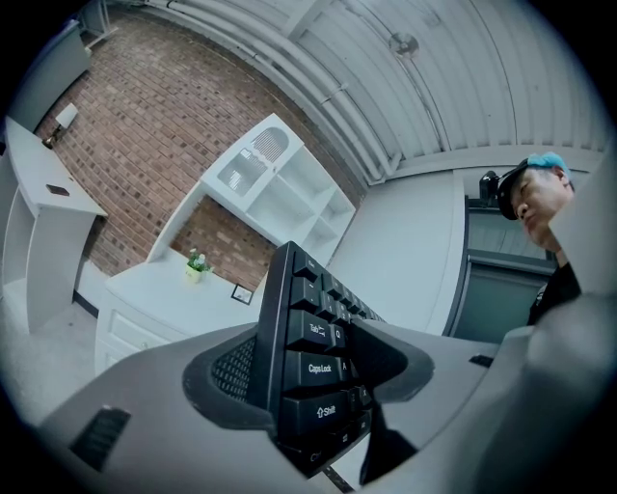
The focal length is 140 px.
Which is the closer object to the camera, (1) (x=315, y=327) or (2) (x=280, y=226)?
(1) (x=315, y=327)

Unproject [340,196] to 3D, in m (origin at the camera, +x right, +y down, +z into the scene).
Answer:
(0.275, -0.442, 1.189)

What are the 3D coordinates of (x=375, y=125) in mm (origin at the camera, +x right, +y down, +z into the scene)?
(768, -1406, 1294)

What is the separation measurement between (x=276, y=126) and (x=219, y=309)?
1236mm

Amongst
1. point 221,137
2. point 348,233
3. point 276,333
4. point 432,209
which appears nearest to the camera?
point 276,333

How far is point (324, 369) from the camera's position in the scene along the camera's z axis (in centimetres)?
8.0

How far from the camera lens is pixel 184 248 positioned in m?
0.831

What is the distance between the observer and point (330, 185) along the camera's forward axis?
1.146m

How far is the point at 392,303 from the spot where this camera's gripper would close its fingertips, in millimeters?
1067

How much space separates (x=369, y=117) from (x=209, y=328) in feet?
7.822

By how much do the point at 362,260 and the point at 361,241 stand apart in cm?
24.4

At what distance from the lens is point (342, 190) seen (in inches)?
62.50

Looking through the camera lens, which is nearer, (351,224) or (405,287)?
(405,287)

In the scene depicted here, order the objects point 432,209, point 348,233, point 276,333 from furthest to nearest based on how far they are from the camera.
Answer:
point 348,233, point 432,209, point 276,333

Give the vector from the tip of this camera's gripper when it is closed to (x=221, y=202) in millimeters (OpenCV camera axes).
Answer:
(-556, -341, 701)

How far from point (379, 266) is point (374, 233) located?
39.8 centimetres

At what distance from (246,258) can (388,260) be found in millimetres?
1170

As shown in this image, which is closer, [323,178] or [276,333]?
[276,333]

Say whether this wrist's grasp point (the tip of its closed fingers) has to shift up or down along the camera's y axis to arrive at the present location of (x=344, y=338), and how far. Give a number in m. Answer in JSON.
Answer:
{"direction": "down", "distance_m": 0.019}

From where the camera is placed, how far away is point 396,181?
156.7 centimetres

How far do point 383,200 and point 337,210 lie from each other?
2.126 feet

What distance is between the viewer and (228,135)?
2.907ft

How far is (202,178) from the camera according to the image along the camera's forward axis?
0.608 m

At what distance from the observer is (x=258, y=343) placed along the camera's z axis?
0.082 metres

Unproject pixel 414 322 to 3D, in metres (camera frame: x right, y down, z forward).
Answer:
(0.674, 0.480, 0.750)

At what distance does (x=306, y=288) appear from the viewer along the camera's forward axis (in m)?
0.101

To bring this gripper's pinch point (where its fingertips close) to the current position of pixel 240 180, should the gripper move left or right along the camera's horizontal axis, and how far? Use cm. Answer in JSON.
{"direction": "left", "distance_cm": 38.9}
